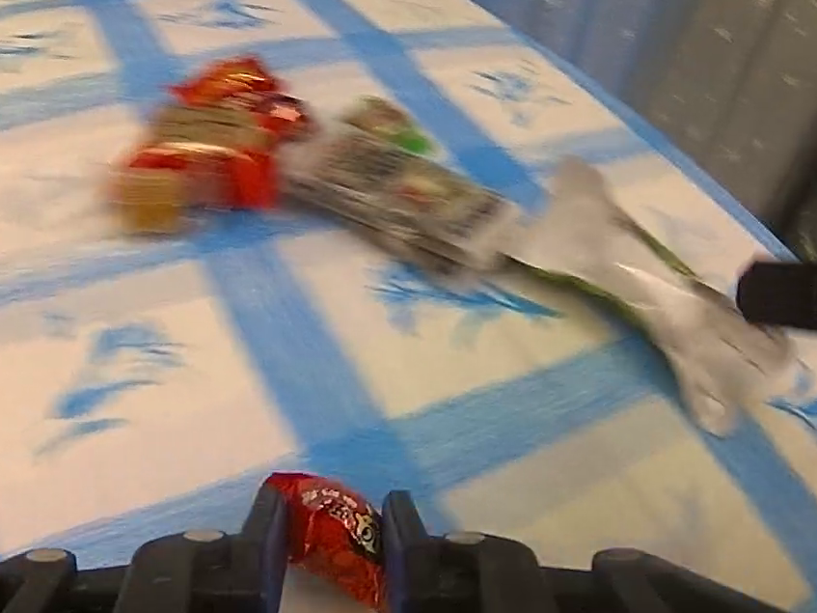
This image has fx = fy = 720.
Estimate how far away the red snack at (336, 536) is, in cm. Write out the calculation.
Actual size ≈ 1.8 cm
Opposite edges: (314, 572), (361, 497)
Size in the image = √((361 − 314)² + (572 − 497)²) = 89 px
Depth = focal length × actual size / size in the image = 720 × 1.8 / 89 = 14.6 cm
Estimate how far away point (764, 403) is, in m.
0.228
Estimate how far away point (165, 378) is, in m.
0.209
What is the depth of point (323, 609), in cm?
16.8
